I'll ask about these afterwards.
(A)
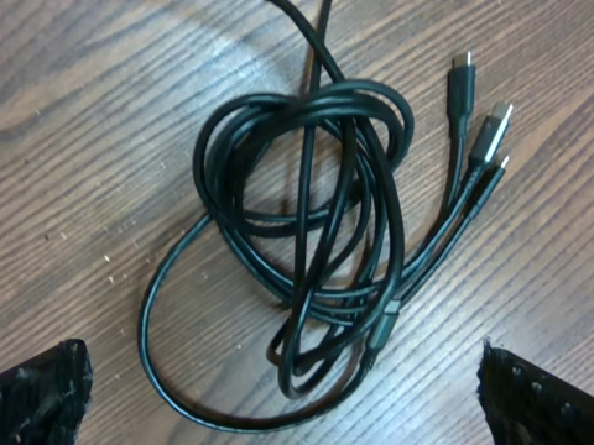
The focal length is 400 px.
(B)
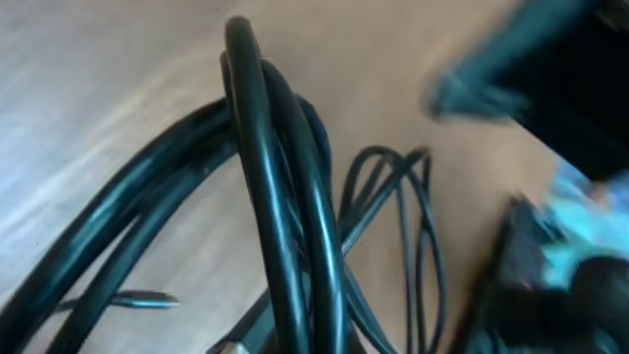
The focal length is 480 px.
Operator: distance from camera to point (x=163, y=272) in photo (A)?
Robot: 19.4 centimeters
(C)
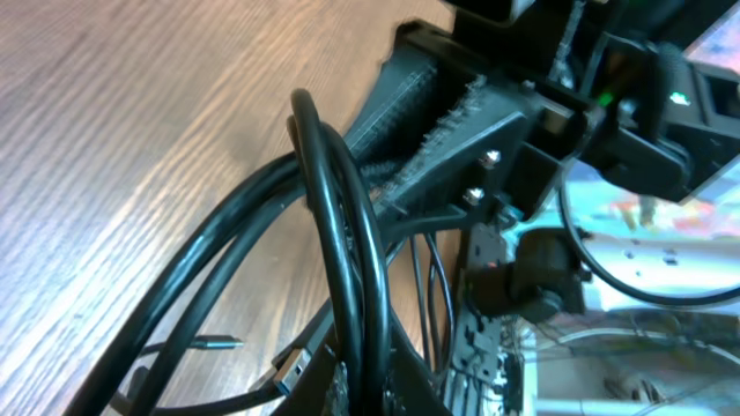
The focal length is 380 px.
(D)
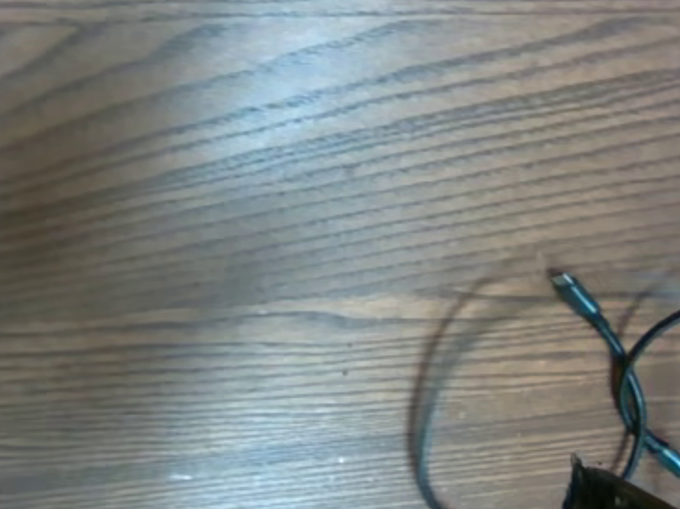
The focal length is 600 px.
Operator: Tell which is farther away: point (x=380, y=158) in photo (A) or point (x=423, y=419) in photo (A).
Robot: Point (x=423, y=419) in photo (A)
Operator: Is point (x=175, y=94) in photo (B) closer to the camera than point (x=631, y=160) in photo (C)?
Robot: No
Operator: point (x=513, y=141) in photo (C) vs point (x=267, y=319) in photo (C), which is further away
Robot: Point (x=267, y=319) in photo (C)
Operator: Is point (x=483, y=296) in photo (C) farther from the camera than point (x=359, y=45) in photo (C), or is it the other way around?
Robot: Point (x=359, y=45) in photo (C)
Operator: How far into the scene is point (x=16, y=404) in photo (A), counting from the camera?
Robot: 6.9 centimeters
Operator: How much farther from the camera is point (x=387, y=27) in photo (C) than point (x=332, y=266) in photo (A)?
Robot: 41.5 centimeters
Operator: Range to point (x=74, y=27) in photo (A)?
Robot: 18.2 centimeters
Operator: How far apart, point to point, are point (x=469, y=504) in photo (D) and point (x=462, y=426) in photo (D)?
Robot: 4.7 centimeters
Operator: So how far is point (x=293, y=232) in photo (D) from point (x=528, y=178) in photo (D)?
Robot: 11.4 centimeters
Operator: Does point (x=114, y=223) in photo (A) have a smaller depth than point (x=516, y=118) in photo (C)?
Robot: No
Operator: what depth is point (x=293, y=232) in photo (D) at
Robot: 27.0 centimeters
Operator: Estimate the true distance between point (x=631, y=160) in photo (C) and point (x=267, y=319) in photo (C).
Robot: 31.7 centimeters
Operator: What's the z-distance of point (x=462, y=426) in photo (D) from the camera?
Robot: 31.2 centimeters
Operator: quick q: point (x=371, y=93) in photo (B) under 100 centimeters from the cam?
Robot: Yes
